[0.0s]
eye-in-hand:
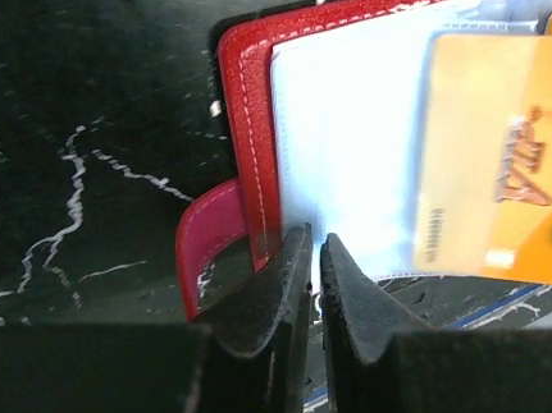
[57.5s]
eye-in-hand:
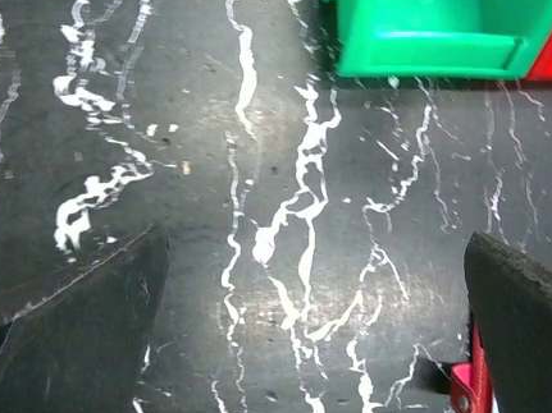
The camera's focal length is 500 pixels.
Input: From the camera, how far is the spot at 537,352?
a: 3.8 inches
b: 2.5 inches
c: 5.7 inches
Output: a
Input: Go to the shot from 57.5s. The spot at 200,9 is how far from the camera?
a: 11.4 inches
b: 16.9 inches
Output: a
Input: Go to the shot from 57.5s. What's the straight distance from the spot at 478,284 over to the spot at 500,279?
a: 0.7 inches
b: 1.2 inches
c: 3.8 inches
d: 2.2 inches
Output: a
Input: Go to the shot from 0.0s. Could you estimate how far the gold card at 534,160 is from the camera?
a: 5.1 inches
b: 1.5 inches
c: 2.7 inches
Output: a
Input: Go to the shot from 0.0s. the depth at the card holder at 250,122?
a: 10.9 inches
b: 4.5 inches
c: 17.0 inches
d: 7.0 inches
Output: b
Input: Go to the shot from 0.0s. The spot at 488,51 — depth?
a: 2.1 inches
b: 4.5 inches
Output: b
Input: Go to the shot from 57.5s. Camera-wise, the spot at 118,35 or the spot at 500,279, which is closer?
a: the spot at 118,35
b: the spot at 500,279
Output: b
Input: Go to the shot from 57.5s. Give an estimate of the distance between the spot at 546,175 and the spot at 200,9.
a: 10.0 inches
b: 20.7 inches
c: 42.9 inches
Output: a
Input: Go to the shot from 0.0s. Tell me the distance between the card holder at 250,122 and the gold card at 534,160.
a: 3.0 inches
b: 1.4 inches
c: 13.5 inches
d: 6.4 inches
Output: a
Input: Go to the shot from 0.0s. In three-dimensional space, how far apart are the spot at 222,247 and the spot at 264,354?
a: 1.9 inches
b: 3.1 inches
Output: b
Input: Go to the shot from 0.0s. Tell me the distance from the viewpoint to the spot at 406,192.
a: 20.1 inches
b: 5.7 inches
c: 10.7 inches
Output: b
